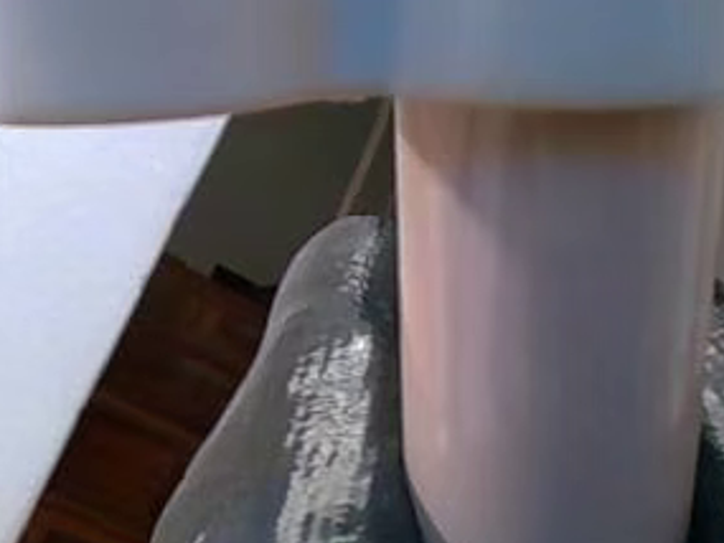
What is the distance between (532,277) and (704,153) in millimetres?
12

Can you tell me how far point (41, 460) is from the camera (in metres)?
0.554

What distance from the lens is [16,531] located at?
54.7cm

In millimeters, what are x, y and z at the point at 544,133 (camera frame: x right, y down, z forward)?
(10, -8, 55)

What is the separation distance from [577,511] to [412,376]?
1.2 cm

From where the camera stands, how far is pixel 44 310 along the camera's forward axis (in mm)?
563

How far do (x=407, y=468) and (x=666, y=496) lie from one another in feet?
0.050

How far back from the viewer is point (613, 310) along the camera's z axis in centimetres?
5.5

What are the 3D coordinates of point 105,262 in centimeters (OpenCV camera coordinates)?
(-14.7, -0.5, 58.3)

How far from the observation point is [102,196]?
58.8 centimetres

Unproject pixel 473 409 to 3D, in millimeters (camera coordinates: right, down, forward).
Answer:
(6, 8, 57)

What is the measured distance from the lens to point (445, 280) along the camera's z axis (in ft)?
0.186

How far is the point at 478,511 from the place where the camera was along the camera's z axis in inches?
2.30

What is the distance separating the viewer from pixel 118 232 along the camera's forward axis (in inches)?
23.17

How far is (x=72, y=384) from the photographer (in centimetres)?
56.6
